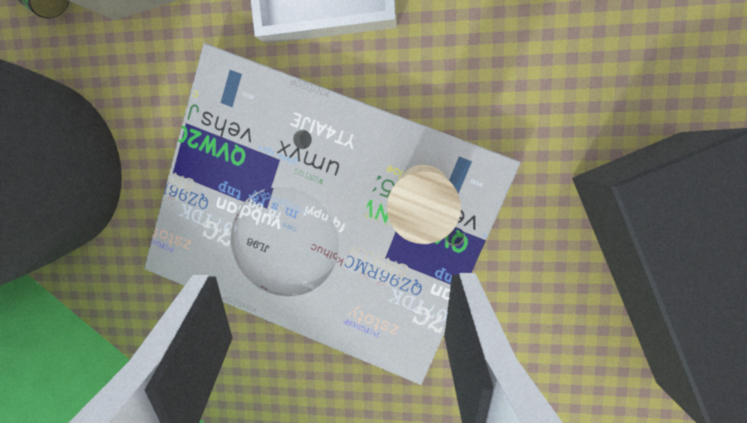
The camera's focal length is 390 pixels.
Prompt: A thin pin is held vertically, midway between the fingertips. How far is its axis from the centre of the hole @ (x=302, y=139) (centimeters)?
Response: 5.5 cm

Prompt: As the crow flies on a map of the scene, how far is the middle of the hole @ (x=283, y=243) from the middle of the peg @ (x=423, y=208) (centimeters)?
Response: 6.8 cm

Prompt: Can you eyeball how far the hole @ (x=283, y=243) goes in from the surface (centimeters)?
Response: 0.3 cm

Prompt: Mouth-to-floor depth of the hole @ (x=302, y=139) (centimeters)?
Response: 1.0 cm

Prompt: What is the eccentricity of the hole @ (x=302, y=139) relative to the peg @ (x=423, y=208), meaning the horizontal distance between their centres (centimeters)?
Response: 5.7 cm

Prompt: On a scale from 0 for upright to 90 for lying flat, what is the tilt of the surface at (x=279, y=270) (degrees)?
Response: 90°

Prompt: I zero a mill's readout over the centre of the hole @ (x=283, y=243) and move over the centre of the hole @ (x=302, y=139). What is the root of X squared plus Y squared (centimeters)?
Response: 4.8 cm

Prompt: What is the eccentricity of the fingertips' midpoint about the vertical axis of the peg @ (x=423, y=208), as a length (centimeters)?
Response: 3.3 cm

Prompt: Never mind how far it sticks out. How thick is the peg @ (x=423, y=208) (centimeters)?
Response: 2.2 cm

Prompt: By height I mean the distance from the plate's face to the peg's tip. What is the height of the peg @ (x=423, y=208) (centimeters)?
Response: 5.1 cm

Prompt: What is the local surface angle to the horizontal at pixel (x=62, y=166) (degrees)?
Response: 84°

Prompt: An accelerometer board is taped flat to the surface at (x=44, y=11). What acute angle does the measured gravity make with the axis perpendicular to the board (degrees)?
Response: 90°

